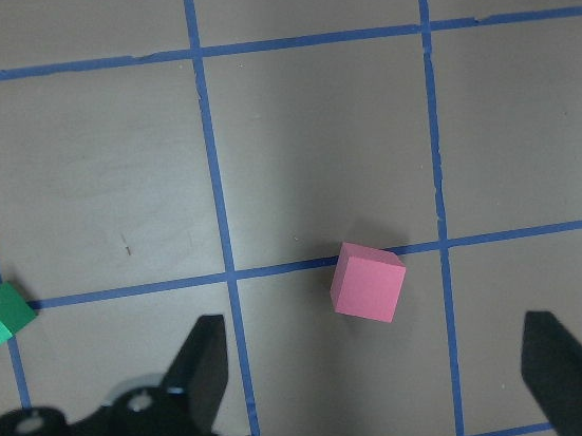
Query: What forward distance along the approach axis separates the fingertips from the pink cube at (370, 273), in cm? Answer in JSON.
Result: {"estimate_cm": 31.2}
